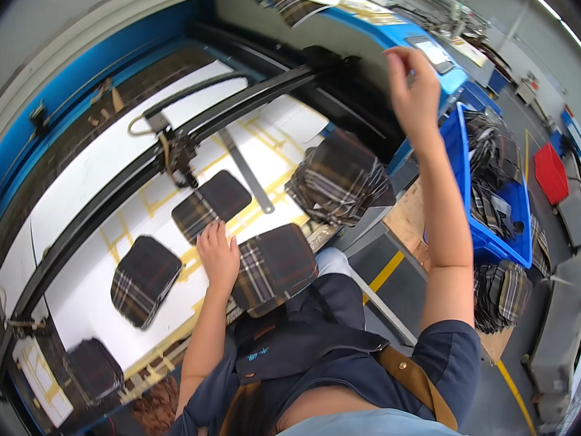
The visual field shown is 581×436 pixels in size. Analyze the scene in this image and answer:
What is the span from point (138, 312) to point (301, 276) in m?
0.393

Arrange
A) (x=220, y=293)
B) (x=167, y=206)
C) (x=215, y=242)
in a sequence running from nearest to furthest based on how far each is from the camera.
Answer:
(x=220, y=293) < (x=215, y=242) < (x=167, y=206)

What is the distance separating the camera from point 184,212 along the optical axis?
0.544 m

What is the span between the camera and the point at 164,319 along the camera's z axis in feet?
1.427

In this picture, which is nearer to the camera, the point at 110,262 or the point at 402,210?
the point at 110,262

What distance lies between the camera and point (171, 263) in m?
0.473

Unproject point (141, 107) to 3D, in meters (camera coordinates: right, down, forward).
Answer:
(-0.530, -0.393, 0.618)

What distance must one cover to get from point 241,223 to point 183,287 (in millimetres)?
209

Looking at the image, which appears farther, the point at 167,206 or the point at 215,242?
the point at 167,206

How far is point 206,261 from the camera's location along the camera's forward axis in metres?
0.476

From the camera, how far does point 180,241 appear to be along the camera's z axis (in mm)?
510

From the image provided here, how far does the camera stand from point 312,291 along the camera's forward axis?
0.735 m

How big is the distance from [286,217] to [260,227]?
6.6 centimetres

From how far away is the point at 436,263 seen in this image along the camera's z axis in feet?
1.061

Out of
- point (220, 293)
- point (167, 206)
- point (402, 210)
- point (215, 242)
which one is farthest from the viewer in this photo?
point (402, 210)

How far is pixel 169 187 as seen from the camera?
0.578m

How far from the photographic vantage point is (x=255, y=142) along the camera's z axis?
0.632m

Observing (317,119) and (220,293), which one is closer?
(220,293)

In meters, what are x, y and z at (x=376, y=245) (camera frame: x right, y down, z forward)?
(0.522, 0.166, 1.315)

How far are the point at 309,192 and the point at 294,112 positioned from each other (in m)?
0.311

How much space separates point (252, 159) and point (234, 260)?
28.1 cm

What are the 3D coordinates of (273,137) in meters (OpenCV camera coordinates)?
(-0.050, -0.236, 0.642)

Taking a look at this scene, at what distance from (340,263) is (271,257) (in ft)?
1.178
